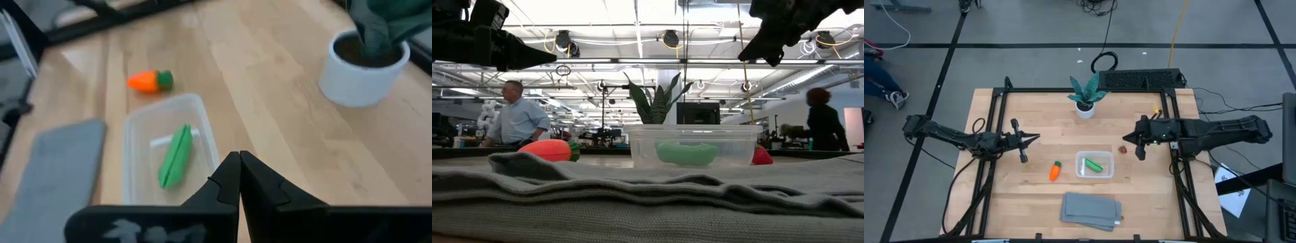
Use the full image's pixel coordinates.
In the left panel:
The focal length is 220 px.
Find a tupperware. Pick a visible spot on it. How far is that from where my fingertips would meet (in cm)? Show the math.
Where the fingertips would meet: pixel (238, 159), depth ~ 10.9 cm
Tupperware: pixel (146, 172), depth ~ 31.2 cm
Forward = object depth - fingertip depth = 31.2 - 10.9 = 20.3 cm
Right of the fingertips ~ -11.1 cm
Down from the fingertips ~ 5.3 cm
Total distance = sqrt(forward**2 + right**2 + down**2) = sqrt(20.3**2 + (-11.1)**2 + 5.3**2) = 23.7 cm
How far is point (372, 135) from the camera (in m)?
0.286
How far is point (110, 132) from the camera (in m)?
0.367
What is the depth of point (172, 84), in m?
0.402
